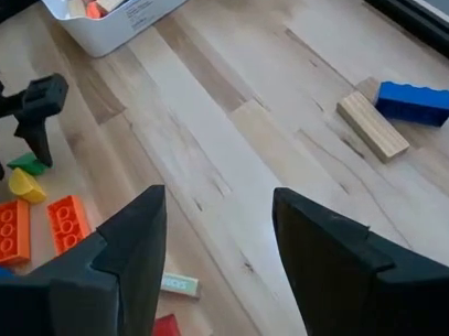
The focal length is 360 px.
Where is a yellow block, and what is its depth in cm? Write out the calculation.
Position in the image: (25, 188)
Endpoints: (10, 177), (45, 198)
Size in pixels = √((45 - 10)² + (198 - 177)²) = 41 px
Real size ≈ 4.4 cm
Distance = focal length × real size / size in pixels = 360 × 4.4 / 41 = 38.6 cm
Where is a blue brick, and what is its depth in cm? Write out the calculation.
Position in the image: (423, 105)
Endpoints: (413, 121), (418, 87)
Size in pixels = √((418 - 413)² + (121 - 87)²) = 34 px
Real size ≈ 3.4 cm
Distance = focal length × real size / size in pixels = 360 × 3.4 / 34 = 36.0 cm
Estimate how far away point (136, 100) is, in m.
0.444
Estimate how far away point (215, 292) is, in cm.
32.5
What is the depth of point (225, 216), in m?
0.355
